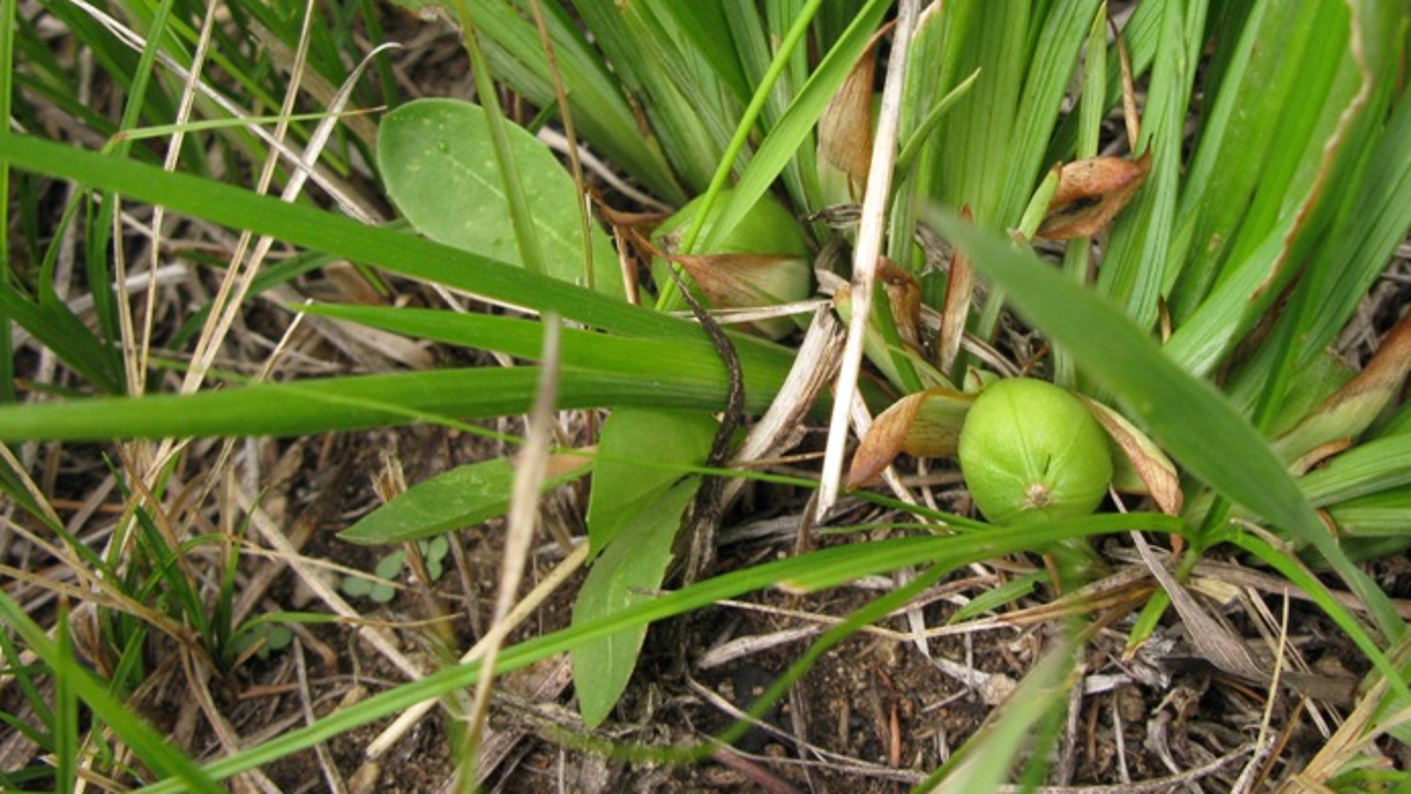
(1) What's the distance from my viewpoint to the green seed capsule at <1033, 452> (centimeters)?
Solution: 19.2 cm
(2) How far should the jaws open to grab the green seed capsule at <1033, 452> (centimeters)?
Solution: 1.6 cm
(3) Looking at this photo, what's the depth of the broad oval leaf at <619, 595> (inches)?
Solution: 8.1 in
